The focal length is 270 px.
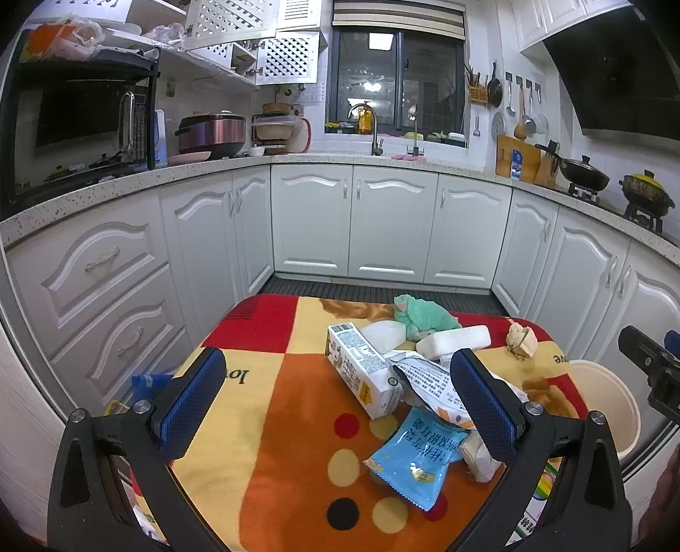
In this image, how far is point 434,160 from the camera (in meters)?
1.708

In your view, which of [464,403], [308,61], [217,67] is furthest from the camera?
[308,61]

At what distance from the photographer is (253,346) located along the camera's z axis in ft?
1.168

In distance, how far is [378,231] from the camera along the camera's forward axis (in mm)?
1460

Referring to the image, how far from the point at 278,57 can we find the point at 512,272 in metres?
1.891

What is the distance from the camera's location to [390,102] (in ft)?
5.612

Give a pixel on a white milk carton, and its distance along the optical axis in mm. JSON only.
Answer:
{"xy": [364, 372], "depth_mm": 257}

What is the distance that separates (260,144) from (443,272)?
147.9 cm

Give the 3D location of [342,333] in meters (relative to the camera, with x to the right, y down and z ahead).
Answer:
(0.003, 0.068, 0.311)

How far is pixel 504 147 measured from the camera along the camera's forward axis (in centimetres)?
131.9

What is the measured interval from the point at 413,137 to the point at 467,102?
1.811ft

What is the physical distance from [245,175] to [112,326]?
33.85 inches

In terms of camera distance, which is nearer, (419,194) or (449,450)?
(449,450)

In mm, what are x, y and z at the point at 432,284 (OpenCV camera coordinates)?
(561, 52, 1563)

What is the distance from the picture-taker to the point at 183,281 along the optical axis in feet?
2.373

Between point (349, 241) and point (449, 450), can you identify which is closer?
point (449, 450)

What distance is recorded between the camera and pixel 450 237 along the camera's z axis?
1424 millimetres

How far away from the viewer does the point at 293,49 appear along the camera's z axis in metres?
1.210
